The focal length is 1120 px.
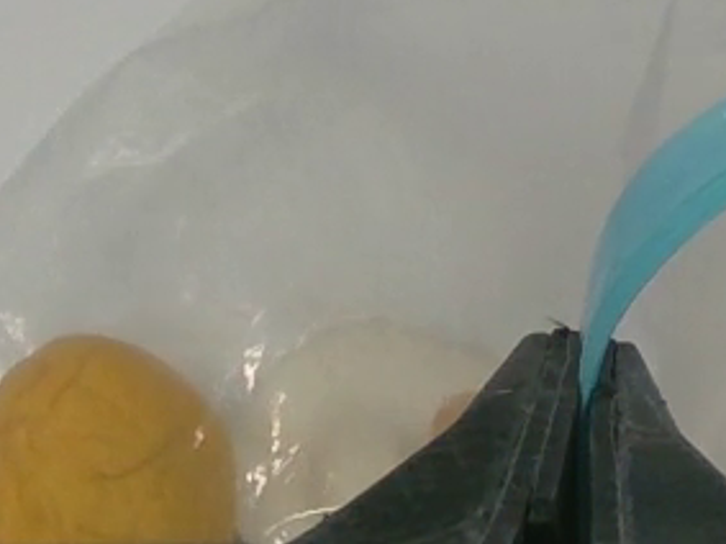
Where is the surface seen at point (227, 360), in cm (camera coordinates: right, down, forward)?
(-3.7, 2.5, 33.7)

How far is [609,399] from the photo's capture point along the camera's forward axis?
0.383 feet

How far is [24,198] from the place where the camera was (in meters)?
0.373

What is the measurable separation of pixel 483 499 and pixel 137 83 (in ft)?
1.024

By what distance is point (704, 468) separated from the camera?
0.096 metres

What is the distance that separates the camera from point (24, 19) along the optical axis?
407 mm

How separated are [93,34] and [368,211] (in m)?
0.120

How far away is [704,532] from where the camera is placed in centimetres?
8.1

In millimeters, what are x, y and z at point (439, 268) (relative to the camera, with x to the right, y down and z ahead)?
(24, -1, 344)

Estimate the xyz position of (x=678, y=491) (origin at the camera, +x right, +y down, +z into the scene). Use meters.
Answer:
(0.026, 0.018, 0.090)

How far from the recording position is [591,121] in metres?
0.350

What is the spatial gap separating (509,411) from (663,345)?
220mm

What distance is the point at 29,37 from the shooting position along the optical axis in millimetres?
403

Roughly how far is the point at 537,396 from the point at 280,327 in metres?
0.225

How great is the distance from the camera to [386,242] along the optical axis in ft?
1.140

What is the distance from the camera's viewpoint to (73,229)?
1.176ft

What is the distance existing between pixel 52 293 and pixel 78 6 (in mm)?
112

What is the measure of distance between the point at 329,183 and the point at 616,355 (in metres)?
0.229
